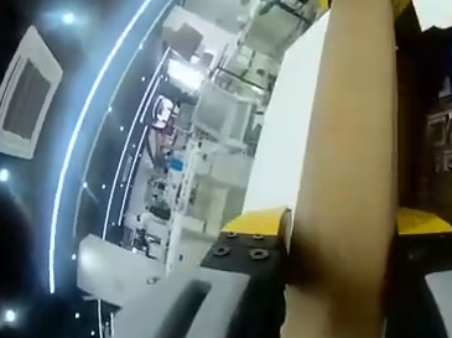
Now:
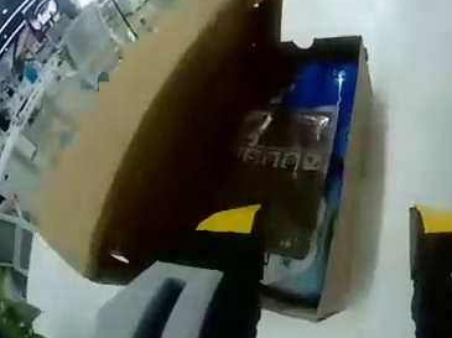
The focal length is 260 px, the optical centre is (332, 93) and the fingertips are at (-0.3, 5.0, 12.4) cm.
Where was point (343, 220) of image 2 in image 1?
out of view
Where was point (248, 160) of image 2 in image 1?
[450, 168]
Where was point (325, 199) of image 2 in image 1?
out of view
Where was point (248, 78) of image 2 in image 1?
[408, 83]
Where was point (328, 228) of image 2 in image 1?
out of view
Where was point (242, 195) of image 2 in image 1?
out of view
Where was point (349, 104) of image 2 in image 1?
out of view
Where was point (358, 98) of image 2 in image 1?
out of view
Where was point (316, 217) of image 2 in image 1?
out of view
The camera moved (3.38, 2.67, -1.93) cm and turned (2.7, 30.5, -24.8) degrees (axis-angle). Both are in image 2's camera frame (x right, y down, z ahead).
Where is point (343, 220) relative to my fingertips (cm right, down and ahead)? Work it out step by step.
Match in image 1: out of view, so can't triangulate
Depth by eye ≈ 18.8 cm
Right of the camera ≈ 0.8 cm
Down from the camera ≈ 10.0 cm
From the fingertips = (right, down, depth) − fingertips = (0.8, 10.0, 18.8) − (-0.3, 5.0, 12.4) = (1.1, 5.0, 6.4) cm
Between the fingers? no
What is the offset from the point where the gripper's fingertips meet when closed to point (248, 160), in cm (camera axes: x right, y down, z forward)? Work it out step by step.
Match in image 1: (450, 168)
Lens distortion: too large to triangulate
Depth by eye ≈ 24.9 cm
Right of the camera ≈ -8.6 cm
Down from the camera ≈ 6.8 cm
From the fingertips = (right, down, depth) − fingertips = (-8.6, 6.8, 24.9) − (-0.3, 5.0, 12.4) = (-8.3, 1.8, 12.5) cm
Between the fingers? no
